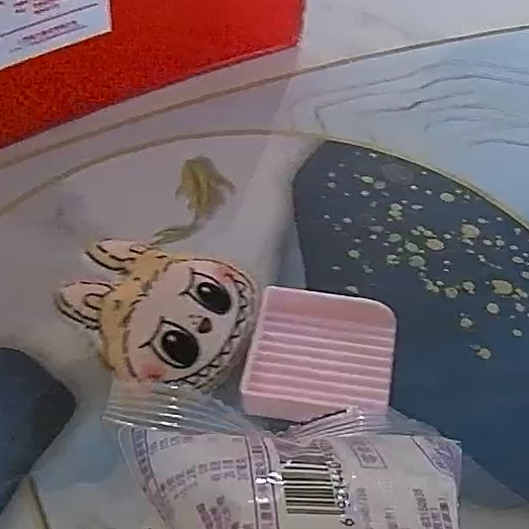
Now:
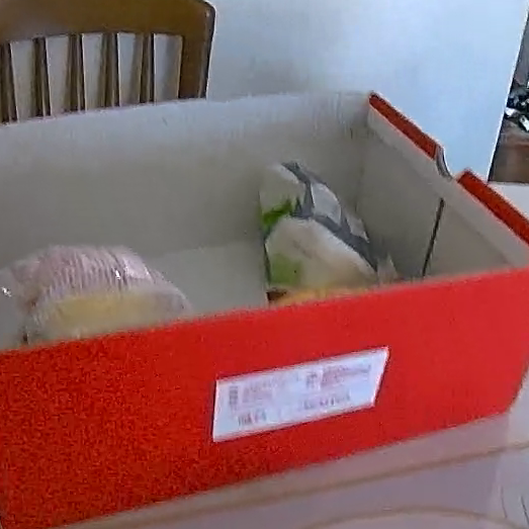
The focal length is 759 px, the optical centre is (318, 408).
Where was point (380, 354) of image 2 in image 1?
out of view
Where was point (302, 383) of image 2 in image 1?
[12, 12]
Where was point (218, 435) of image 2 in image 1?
out of view
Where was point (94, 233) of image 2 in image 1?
out of view
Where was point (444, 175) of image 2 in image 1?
out of view
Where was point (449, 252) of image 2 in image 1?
out of view
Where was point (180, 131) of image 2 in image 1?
out of view
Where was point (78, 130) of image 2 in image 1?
out of view
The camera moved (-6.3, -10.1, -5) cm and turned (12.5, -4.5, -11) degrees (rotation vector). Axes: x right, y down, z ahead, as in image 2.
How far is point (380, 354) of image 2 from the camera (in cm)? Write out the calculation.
Match in image 1: out of view, so can't triangulate
Estimated depth ≈ 33.4 cm
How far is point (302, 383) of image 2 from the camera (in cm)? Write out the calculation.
Match in image 1: (12, 12)
Lens distortion: too large to triangulate
Estimated depth ≈ 32.7 cm
